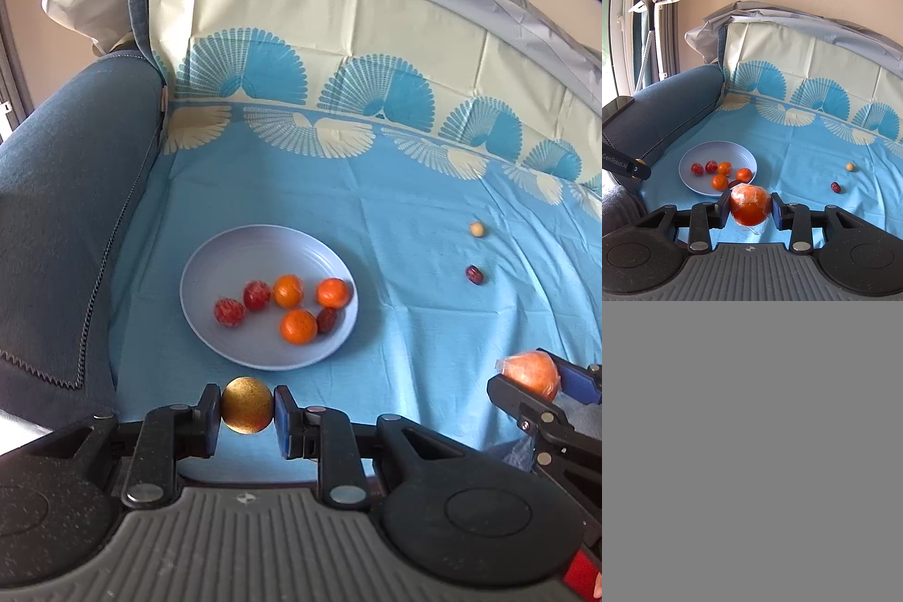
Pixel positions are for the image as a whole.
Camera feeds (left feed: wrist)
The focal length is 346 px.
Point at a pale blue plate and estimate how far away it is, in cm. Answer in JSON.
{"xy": [255, 246], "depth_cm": 43.2}
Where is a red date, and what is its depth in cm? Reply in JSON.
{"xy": [474, 274], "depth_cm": 42.4}
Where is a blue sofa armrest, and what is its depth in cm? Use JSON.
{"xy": [42, 222], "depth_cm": 27.5}
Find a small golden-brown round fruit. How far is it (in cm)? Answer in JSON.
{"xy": [248, 404], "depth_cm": 13.2}
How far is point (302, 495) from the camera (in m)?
0.061
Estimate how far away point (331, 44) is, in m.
0.519
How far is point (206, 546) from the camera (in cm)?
4.7
